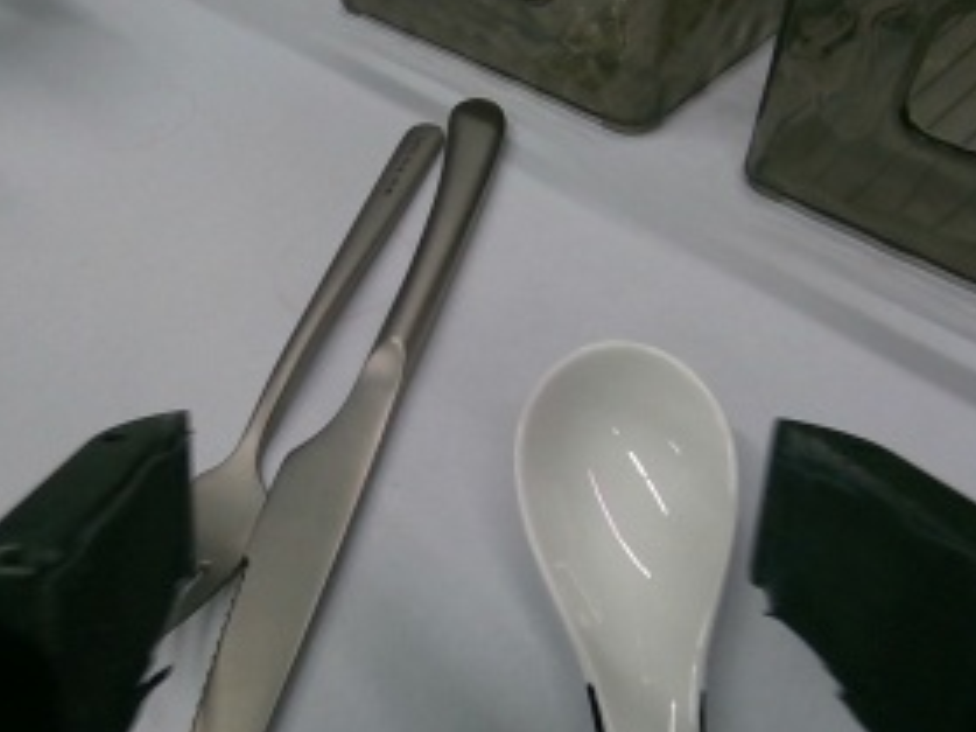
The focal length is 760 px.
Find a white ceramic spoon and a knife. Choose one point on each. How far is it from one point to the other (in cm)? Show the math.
White ceramic spoon: pixel (627, 471), depth ≈ 14.8 cm
Knife: pixel (320, 485), depth ≈ 16.8 cm
Difference in the image plane ≈ 6.2 cm
Depth difference = 16.8 − 14.8 = 2.0 cm
Distance = √(difference in the image plane² + depth difference²) = √(6.2² + 2.0²) = 6.5 cm
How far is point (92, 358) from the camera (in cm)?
20.5
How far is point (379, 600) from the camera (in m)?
0.152
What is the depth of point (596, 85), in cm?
22.6
